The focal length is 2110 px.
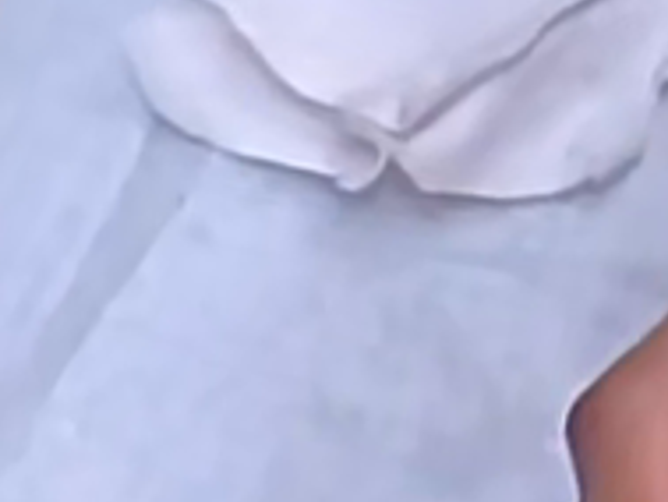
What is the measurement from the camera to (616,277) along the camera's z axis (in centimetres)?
34.7

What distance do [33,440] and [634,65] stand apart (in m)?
0.119

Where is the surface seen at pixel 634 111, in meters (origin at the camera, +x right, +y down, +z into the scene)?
(0.050, -0.023, 0.356)

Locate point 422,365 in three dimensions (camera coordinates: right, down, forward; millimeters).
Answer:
(14, 19, 342)

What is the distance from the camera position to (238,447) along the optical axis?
33.5 centimetres

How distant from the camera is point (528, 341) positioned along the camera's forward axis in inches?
13.52

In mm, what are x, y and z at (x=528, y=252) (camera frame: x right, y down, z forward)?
(32, 0, 349)

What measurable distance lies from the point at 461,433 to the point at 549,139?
5.3 cm

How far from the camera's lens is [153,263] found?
34.4 centimetres

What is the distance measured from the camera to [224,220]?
34.8 centimetres

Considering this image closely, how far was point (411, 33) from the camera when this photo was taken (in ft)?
1.168

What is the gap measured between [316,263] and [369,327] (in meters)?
0.014

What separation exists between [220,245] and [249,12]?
1.57 inches

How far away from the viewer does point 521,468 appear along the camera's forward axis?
0.335m

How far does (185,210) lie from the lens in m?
0.347

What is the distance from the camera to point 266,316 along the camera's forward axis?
344 millimetres
